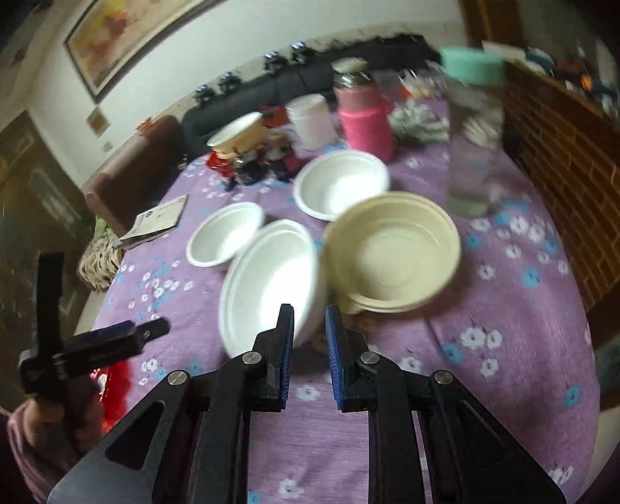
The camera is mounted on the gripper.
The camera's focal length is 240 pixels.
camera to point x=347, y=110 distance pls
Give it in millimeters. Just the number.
330

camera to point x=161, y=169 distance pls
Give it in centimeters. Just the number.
146.0

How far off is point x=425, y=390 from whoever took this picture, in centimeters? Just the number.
6.5

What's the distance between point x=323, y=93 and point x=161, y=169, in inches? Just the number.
48.2

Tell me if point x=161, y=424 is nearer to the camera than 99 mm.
Yes.

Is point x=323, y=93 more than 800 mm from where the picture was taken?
Yes.

